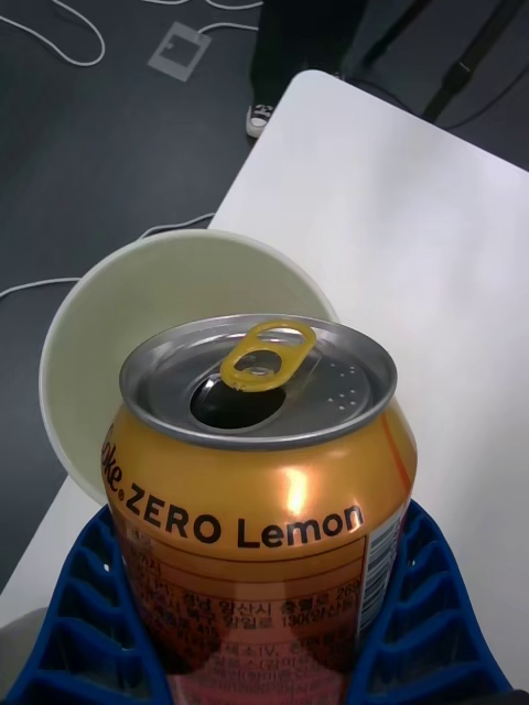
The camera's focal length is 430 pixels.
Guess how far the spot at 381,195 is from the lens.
about 63 cm
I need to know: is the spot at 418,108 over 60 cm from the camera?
yes
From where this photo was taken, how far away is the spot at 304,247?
about 59 cm
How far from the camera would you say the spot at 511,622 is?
about 51 cm
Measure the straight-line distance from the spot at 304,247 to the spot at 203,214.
about 91 cm
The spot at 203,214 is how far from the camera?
about 140 cm
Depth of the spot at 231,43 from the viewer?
about 158 cm
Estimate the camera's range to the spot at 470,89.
about 160 cm
